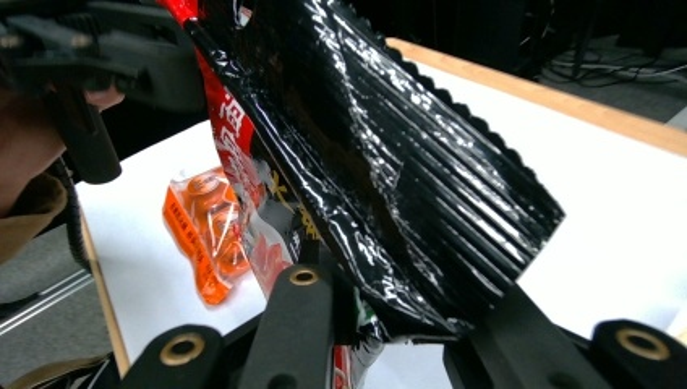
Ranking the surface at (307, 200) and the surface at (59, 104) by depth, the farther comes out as the surface at (59, 104).
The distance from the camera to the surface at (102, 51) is 13.9 centimeters.
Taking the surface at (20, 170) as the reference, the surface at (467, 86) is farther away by 27.1 centimeters.
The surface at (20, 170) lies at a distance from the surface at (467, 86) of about 48.1 centimeters.
